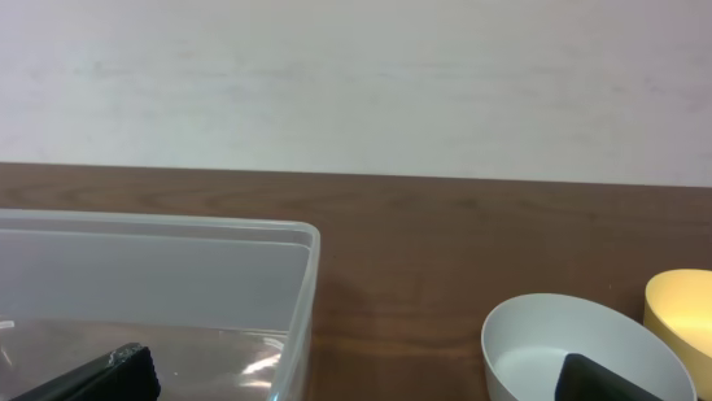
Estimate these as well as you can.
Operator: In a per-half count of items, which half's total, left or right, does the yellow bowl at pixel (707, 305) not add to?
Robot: Left
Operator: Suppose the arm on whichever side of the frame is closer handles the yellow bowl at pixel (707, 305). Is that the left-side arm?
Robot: No
